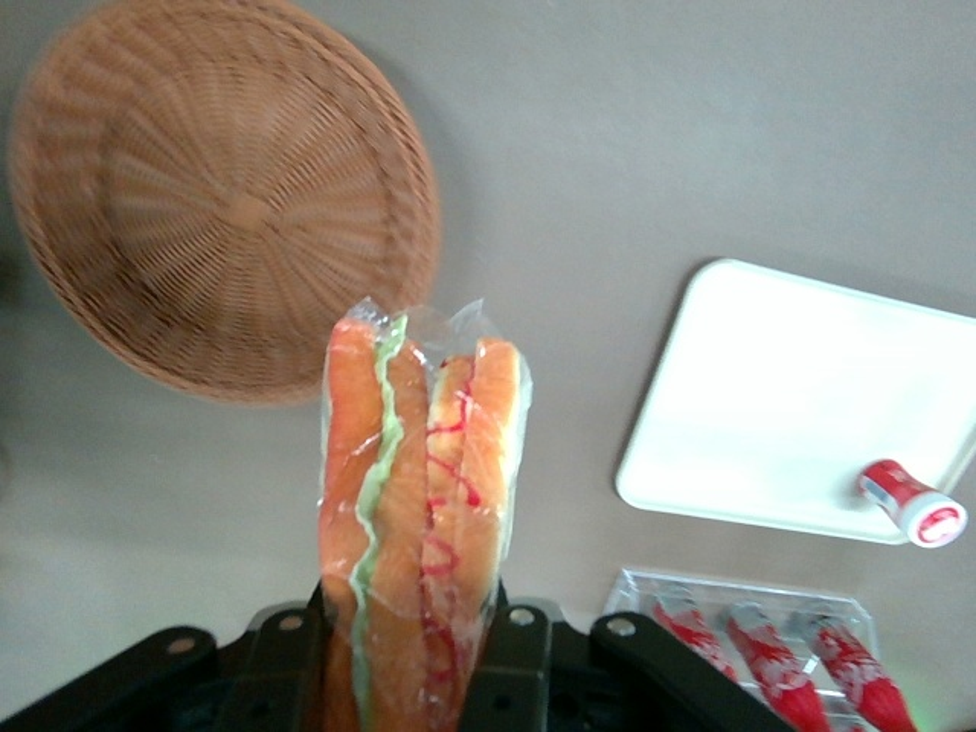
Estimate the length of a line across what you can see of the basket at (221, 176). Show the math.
Physical span: about 28.8 cm
Edges: (74, 316), (365, 58)
Apparent span = sqrt((365 - 74)^2 + (316 - 58)^2) = 389 px
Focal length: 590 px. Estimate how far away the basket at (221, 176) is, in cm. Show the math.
Depth = focal length * physical span / apparent span = 590 * 28.8 / 389 = 43.7 cm
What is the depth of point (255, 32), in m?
0.393
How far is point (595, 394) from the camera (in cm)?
56.4
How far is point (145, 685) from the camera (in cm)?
9.6
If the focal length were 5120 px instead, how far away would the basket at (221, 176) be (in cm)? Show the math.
Depth = focal length * physical span / apparent span = 5120 * 28.8 / 389 = 379.1 cm
